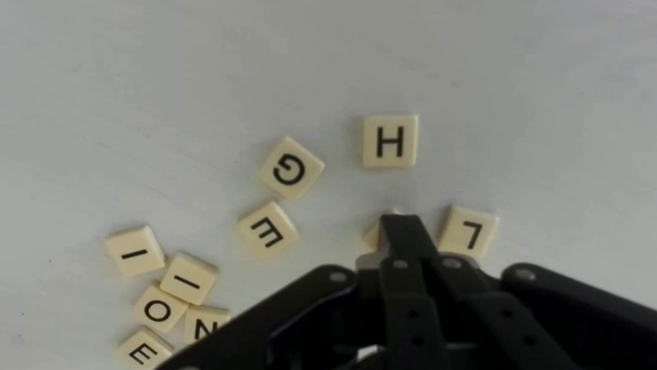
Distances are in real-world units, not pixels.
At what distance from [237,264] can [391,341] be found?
10.6 centimetres

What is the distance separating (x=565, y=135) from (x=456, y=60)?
49 millimetres

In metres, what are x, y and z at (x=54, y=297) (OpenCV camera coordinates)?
(-0.117, 0.048, 0.190)

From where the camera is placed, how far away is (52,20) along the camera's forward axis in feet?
0.478

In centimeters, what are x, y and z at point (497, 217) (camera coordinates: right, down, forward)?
(6.5, 1.3, 17.3)

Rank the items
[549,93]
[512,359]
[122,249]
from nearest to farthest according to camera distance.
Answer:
1. [512,359]
2. [549,93]
3. [122,249]

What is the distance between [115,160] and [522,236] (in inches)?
6.21

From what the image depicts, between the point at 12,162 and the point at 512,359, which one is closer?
the point at 512,359

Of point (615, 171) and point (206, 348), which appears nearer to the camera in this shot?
point (206, 348)

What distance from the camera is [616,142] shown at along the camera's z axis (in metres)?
0.161

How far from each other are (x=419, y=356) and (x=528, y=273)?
0.053 metres

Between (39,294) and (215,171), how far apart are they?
0.324 feet

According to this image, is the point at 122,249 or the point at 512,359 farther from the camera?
the point at 122,249

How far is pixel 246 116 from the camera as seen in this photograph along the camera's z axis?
0.158 m

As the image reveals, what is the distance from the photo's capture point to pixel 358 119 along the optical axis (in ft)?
0.521

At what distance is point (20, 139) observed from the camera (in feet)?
0.533

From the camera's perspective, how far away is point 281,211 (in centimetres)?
17.0

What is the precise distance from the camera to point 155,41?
14.8 centimetres

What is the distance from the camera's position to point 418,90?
0.154 meters

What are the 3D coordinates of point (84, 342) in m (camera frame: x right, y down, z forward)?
(-0.109, 0.070, 0.199)

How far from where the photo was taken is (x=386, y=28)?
146 millimetres

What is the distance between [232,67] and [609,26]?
123mm

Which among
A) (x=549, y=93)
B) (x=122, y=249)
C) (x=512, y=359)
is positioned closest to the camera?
(x=512, y=359)
